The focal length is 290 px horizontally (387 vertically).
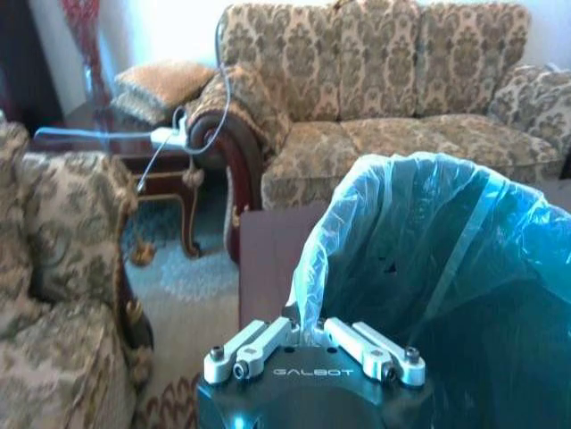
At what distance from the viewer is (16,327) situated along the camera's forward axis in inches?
28.44

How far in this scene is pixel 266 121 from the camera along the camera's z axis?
1.46m

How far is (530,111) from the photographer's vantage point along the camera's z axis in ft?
5.73

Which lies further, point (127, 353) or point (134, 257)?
point (134, 257)

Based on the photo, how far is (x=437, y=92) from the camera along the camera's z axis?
193.5cm

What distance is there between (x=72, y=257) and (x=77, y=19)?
139.5 centimetres

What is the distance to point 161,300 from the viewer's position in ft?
4.74

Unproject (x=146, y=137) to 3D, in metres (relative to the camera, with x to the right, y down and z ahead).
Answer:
(-0.740, -0.301, 1.494)

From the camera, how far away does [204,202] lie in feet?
4.96

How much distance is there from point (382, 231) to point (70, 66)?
2424mm

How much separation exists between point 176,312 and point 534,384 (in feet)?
4.60

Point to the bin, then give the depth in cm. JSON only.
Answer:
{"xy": [445, 269], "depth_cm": 24.6}

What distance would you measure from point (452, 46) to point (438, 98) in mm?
253

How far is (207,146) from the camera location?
1.31 m

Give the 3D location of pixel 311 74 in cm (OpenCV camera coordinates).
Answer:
(14.0, -66.0, 181.8)

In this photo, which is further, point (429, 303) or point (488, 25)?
point (488, 25)

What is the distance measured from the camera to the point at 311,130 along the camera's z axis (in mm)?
1731

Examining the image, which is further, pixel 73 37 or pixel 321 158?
pixel 73 37
